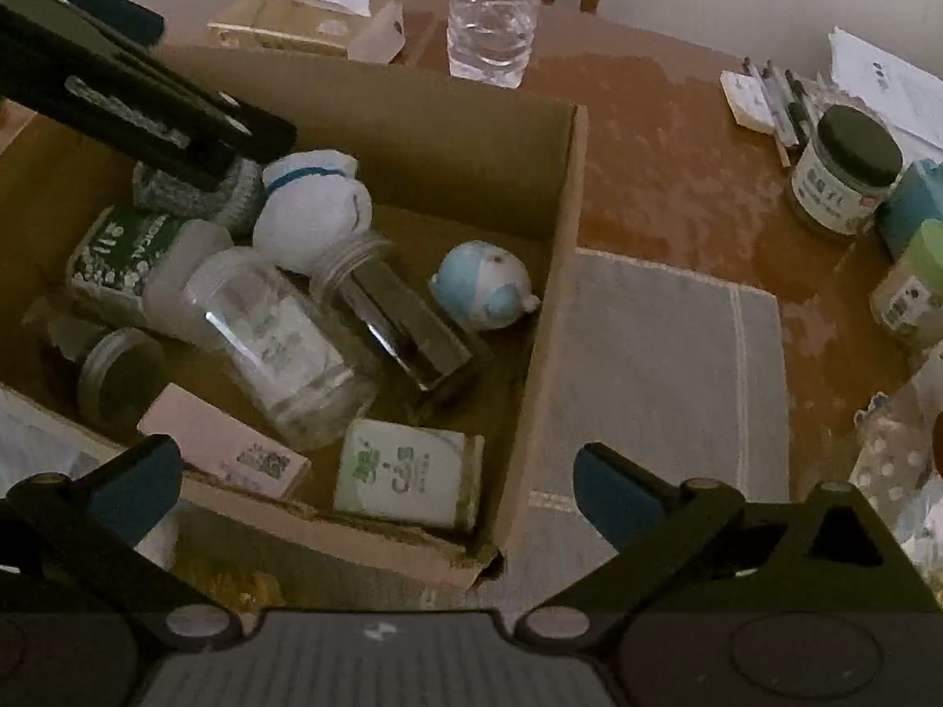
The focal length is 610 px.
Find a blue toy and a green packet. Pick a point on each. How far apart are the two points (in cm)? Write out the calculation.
Blue toy: at (482, 282), depth ≈ 29.6 cm
Green packet: at (408, 470), depth ≈ 26.7 cm
Difference across the image ≈ 9.3 cm
Depth difference = 29.6 - 26.7 = 2.9 cm
Distance = √(difference across the image² + depth difference²) = √(9.3² + 2.9²) = 9.7 cm
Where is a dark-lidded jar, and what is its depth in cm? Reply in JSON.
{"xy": [842, 168], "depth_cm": 31.9}
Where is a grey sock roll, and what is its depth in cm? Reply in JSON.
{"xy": [236, 196], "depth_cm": 34.2}
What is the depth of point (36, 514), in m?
0.074
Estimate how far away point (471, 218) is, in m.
0.366
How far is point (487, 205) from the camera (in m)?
0.353
